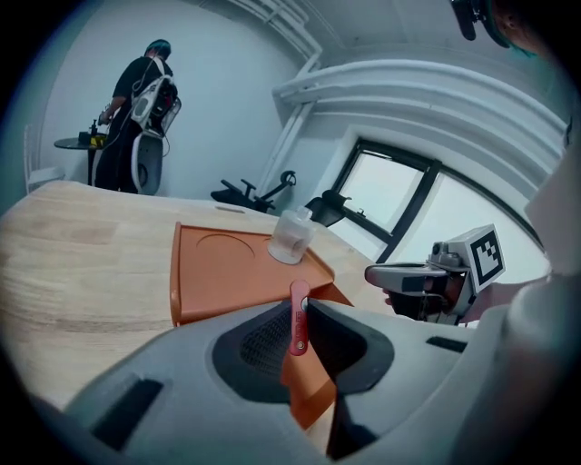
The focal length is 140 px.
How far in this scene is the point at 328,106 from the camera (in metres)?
1.335

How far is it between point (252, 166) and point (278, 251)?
200.0cm

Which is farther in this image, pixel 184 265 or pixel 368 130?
pixel 368 130

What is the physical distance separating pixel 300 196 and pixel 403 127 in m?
1.285

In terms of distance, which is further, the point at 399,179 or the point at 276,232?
the point at 399,179

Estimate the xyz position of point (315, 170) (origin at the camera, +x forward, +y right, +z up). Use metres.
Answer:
(1.477, 0.245, 0.709)

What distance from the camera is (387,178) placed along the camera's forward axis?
4.005 ft

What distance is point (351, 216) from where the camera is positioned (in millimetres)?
1442

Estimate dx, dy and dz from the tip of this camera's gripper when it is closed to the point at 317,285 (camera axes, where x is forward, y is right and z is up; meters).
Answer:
(0.095, 0.028, -0.030)

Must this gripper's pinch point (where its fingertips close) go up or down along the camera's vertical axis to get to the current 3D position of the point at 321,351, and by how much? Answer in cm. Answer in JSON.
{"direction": "down", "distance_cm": 2.8}

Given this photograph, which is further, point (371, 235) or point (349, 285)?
point (371, 235)

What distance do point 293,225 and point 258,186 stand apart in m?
1.793

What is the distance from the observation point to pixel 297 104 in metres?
1.470

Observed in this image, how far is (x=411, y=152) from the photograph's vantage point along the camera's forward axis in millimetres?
1003

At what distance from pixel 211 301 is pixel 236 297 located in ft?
0.083

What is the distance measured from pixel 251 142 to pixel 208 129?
592 mm

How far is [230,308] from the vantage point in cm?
10.9

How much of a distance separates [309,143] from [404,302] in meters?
1.874

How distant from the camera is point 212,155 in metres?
1.465

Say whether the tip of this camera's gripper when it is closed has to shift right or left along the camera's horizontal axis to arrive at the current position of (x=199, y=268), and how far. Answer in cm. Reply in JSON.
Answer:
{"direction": "left", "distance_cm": 11.0}

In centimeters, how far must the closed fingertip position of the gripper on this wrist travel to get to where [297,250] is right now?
10.5

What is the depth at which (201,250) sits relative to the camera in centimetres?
15.3

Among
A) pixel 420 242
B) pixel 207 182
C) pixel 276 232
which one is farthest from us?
pixel 207 182

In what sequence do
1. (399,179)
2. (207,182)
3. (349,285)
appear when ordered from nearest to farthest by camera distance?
(349,285) < (399,179) < (207,182)

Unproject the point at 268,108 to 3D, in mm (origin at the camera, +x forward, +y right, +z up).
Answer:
(1482, -350, 1692)

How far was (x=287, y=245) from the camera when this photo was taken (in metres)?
0.210

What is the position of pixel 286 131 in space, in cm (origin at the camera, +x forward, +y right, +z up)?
(155.0, -9.8, 131.8)
